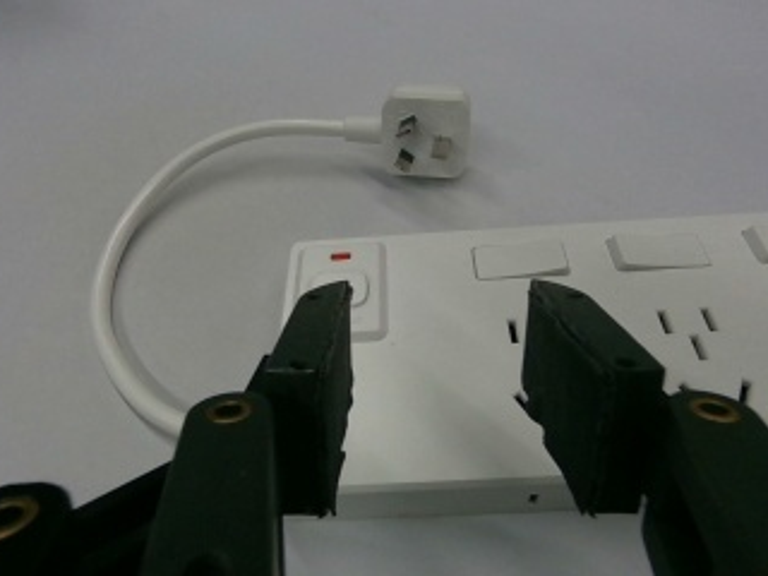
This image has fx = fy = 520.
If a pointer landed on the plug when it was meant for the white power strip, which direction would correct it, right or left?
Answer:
right
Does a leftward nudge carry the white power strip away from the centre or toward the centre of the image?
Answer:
toward the centre
